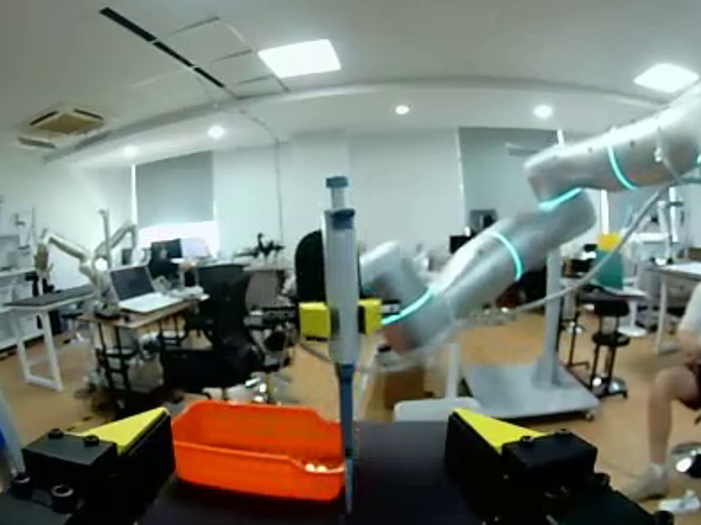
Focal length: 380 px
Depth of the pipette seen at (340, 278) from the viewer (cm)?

28.9 cm

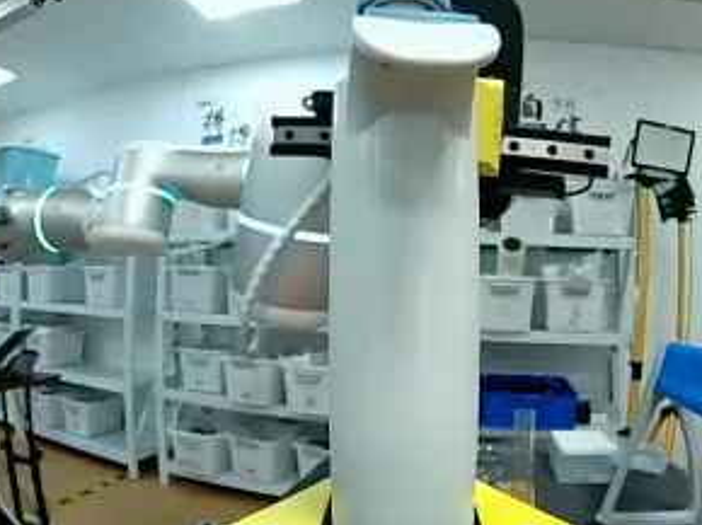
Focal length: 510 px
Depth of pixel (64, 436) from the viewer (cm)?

280.9 cm

